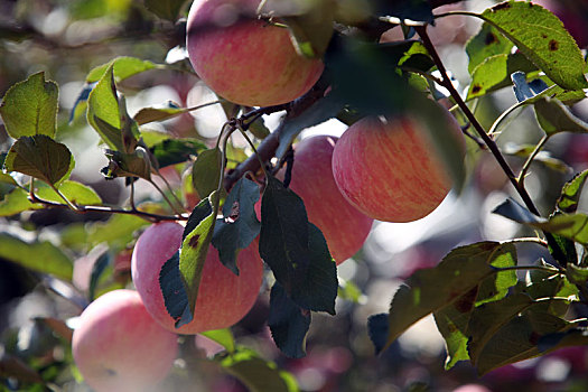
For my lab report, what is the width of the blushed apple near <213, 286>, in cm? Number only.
8.5

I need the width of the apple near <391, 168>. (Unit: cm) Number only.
7.2

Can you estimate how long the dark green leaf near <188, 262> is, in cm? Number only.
7.9

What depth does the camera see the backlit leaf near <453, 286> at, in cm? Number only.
48.9

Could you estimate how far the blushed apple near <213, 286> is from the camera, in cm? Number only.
59.0

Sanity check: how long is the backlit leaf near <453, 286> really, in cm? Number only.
7.5

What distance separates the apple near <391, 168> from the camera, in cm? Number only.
53.6

